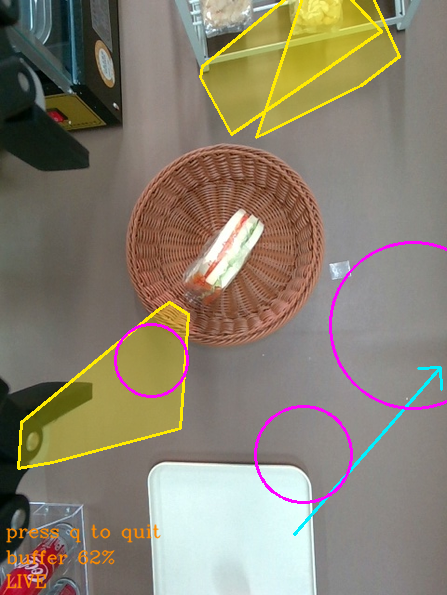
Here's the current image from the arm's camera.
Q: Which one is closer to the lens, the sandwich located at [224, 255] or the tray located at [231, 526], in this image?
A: the sandwich
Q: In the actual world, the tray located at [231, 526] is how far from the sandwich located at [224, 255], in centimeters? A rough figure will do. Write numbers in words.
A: forty-four centimetres
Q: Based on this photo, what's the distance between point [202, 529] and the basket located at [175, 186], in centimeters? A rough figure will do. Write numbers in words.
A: fifty-six centimetres
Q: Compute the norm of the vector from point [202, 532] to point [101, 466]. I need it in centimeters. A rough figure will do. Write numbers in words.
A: twenty centimetres
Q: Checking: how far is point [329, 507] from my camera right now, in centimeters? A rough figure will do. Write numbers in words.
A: fifty-six centimetres
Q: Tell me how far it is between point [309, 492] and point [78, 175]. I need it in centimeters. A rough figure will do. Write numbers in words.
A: sixty-five centimetres
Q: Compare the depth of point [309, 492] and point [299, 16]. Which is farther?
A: point [309, 492]
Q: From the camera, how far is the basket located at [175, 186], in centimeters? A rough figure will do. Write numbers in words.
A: fifty-six centimetres
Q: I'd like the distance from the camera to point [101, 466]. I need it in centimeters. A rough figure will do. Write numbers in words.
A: sixty-two centimetres
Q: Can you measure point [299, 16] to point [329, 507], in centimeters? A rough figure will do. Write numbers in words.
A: seventy-one centimetres
